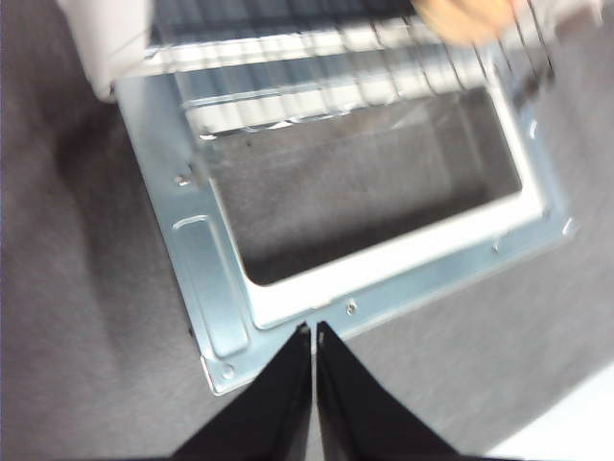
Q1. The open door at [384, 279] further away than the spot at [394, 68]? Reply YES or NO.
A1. NO.

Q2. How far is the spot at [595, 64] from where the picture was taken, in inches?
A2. The depth is 18in.

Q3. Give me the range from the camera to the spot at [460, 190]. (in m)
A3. Close to 0.35m.

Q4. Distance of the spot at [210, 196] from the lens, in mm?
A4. I'd say 228mm.

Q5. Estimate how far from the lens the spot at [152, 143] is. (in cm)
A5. Somewhere near 22cm.

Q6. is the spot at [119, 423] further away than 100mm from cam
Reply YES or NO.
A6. YES.

